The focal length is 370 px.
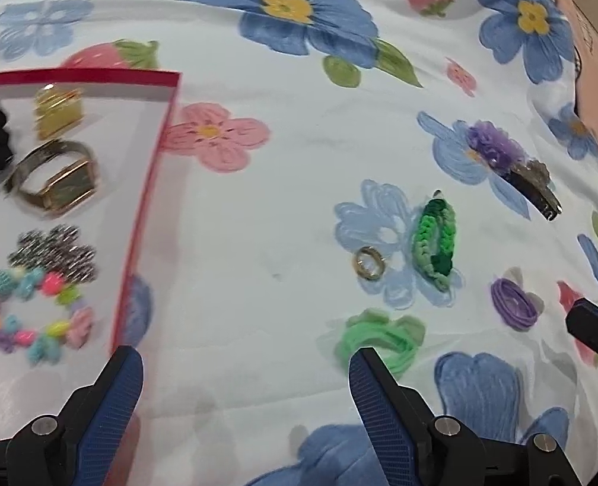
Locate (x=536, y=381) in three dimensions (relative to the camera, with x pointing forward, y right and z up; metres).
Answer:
(0.223, 0.186, -0.101)

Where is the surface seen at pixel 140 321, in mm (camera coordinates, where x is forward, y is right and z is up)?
(165, -78, -39)

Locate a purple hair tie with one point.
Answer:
[513,302]

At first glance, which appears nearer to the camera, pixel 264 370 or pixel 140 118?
pixel 264 370

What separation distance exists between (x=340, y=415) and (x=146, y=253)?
0.134m

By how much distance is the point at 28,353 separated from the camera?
5.36 inches

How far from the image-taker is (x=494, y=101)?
0.564m

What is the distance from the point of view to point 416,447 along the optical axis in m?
0.068

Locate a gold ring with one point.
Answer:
(368, 262)

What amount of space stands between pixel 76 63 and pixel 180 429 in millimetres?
324

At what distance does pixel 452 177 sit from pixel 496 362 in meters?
0.192

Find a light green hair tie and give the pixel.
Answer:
(378,334)

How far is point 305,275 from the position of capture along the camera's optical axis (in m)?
0.217

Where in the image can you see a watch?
(59,184)

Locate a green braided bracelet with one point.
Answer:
(434, 243)

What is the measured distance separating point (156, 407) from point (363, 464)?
96 millimetres

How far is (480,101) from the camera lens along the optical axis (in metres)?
0.541

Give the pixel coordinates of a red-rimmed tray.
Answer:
(150, 177)

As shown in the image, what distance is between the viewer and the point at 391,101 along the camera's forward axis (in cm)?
38.4

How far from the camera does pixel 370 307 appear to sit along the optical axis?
0.222 m

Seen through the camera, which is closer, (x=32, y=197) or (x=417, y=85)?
(x=32, y=197)

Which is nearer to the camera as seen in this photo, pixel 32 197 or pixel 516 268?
pixel 32 197

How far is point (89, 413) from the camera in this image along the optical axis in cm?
6.9
